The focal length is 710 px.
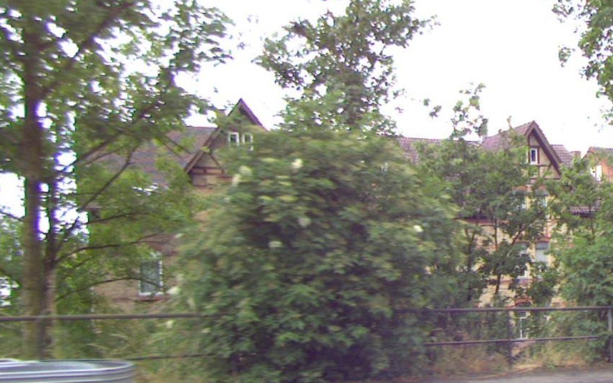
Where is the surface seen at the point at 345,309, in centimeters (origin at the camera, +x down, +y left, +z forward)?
(144, -48, 899)

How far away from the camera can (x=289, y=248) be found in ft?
29.0

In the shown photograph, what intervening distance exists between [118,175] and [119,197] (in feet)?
2.56

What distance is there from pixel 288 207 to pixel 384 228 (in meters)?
1.31

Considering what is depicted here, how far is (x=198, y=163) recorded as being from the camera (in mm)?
33481

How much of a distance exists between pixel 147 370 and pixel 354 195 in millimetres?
3279

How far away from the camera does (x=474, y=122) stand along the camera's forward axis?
2286cm

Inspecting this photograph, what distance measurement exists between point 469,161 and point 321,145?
15568mm

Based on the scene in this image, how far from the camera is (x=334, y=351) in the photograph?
33.7ft

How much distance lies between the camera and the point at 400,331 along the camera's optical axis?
885 cm

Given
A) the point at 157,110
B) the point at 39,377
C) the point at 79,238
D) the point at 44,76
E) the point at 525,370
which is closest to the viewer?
the point at 39,377

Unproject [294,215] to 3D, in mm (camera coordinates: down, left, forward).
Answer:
(277, 131, 8777)

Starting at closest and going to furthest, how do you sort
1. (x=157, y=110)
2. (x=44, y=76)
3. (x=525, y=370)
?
(x=525, y=370) < (x=44, y=76) < (x=157, y=110)

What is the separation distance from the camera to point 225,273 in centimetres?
891

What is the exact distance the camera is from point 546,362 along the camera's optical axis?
982cm

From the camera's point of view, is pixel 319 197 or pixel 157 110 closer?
pixel 319 197

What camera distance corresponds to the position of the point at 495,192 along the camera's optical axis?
67.4ft

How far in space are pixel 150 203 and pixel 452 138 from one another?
34.1ft

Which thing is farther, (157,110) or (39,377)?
(157,110)

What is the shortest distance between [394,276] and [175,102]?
4323mm

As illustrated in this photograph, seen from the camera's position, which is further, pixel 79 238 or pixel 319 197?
pixel 79 238

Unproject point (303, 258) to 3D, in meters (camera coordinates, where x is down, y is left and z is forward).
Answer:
(0.78, 0.03, 8.72)

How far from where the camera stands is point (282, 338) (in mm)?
8871
